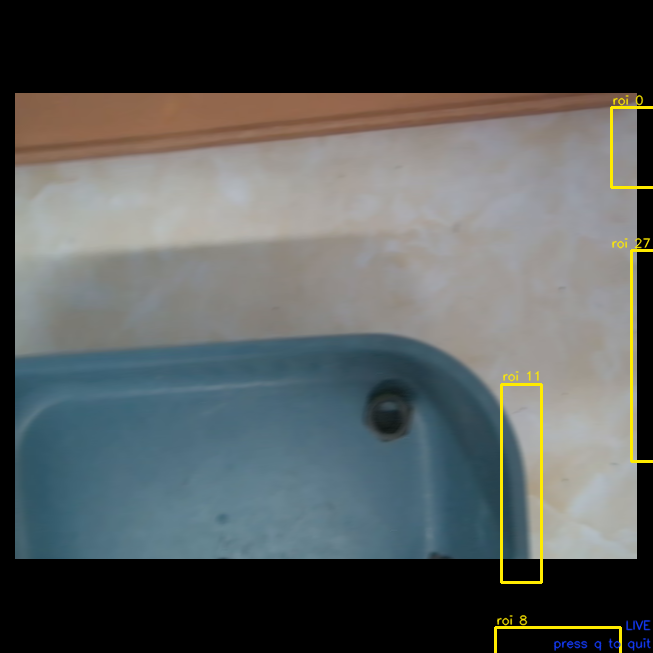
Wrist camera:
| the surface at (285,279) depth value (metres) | 0.18 |
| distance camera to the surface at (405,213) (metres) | 0.18 |
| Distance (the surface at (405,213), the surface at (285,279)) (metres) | 0.07 |
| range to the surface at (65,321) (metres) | 0.19 |
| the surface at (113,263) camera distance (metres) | 0.18 |
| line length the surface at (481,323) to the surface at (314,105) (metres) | 0.13 |
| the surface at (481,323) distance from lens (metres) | 0.17 |
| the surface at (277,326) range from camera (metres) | 0.18 |
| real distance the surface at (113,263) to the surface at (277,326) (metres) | 0.09 |
